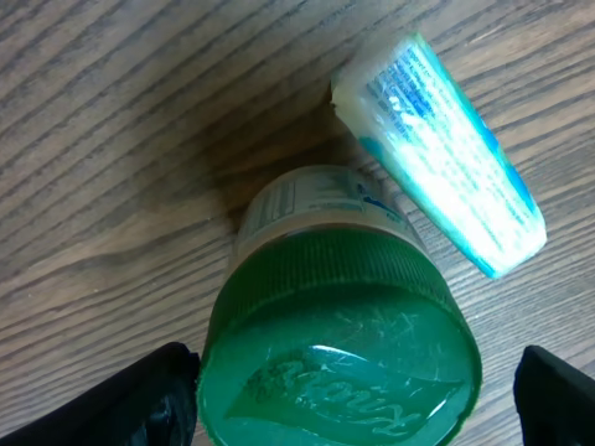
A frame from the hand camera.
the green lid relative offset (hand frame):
Left 0.000 m, up 0.009 m and back 0.008 m.
